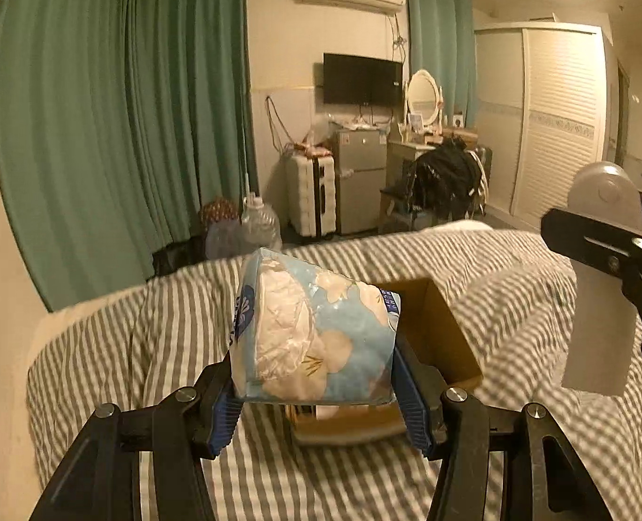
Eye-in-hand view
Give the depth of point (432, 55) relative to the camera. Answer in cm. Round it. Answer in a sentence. The estimated depth of point (432, 55) from the camera is 207 cm.
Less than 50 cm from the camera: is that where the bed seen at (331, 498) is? Yep
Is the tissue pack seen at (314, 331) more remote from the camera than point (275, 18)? Nope
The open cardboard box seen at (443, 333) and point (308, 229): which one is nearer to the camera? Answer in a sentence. Checking the open cardboard box seen at (443, 333) against point (308, 229), the one with less depth is the open cardboard box seen at (443, 333).
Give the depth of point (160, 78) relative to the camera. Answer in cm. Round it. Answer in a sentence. Along the camera's viewing axis, point (160, 78) is 157 cm out.
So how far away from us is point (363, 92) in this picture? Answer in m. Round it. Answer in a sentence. In this image, the depth of point (363, 92) is roughly 2.07 m.
